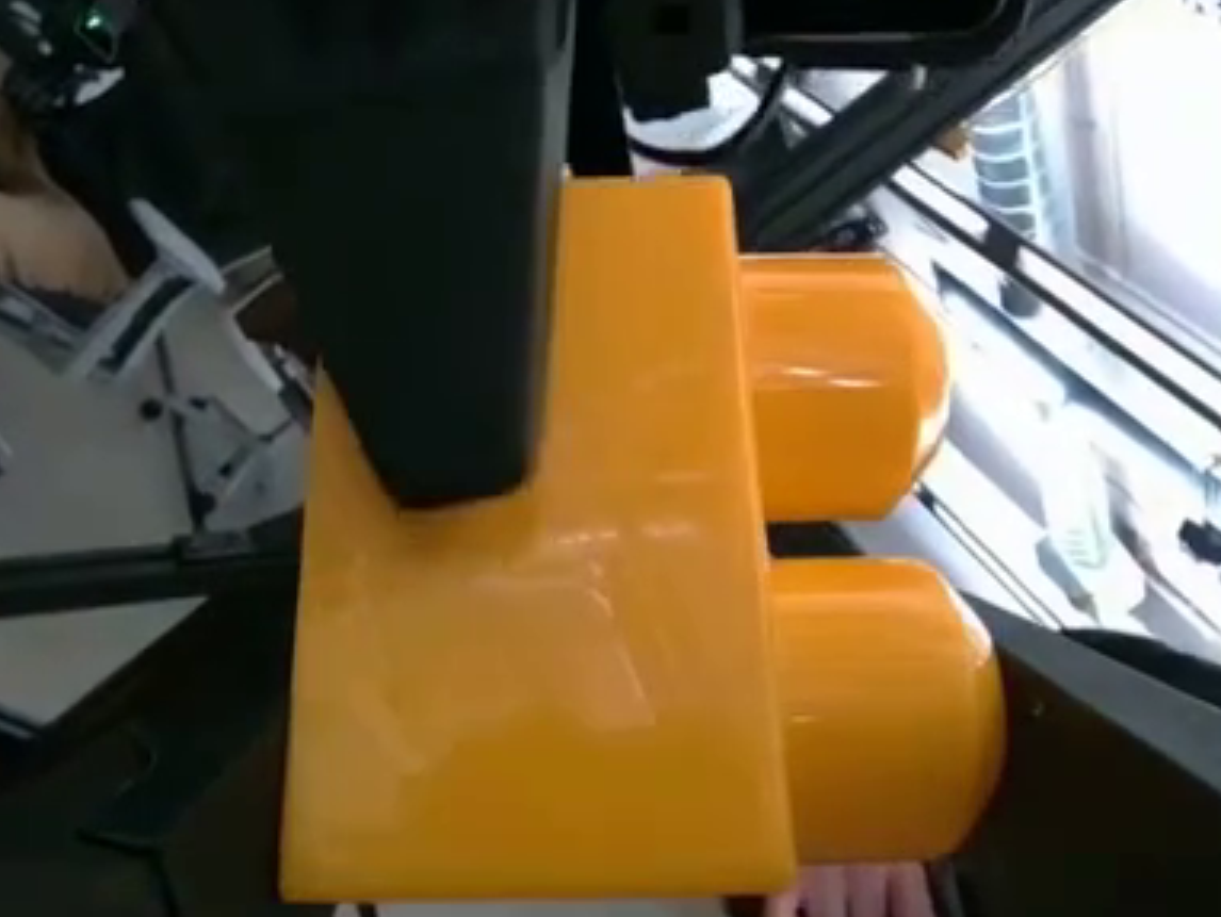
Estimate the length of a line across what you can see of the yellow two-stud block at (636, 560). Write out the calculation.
Physical span ≈ 6.4 cm
Edge pixels: (631, 184), (642, 893)
Span in pixels = √((642 − 631)² + (893 − 184)²) = 709 px
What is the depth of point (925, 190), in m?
3.221
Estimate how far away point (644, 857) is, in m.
0.081
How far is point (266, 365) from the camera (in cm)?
373.6
